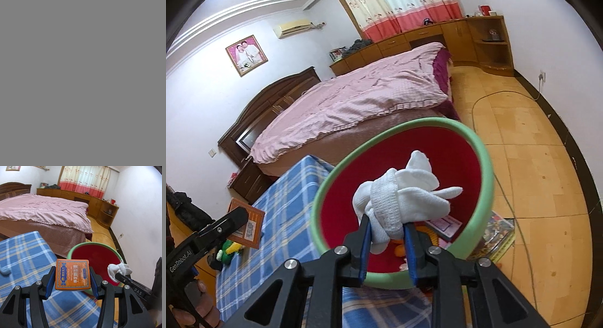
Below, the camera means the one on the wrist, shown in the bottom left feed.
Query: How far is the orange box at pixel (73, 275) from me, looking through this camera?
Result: 3.8 in
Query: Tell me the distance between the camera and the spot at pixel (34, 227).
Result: 24.9 in
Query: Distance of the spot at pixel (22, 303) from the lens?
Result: 1.6 in
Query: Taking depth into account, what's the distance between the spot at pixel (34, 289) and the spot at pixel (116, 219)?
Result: 87.6 in
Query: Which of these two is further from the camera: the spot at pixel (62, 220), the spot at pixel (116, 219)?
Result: the spot at pixel (116, 219)
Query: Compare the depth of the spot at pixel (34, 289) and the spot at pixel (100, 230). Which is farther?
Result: the spot at pixel (100, 230)
